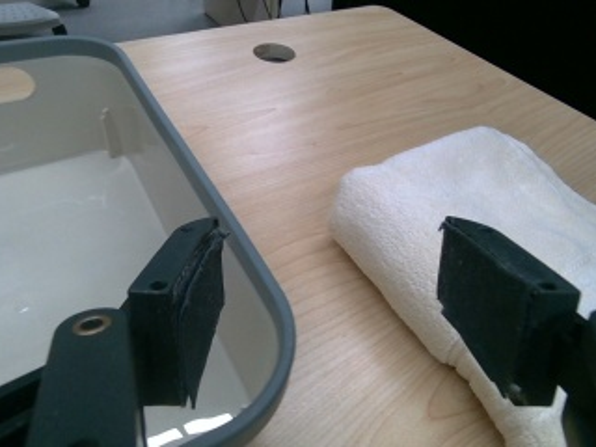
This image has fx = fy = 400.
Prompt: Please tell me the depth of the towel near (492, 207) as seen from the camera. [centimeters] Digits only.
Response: 25.3

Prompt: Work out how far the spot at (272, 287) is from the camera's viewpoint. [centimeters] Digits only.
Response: 14.2

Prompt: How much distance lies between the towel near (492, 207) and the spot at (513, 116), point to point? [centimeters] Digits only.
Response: 22.9

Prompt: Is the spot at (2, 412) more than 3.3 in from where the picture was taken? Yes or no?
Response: no

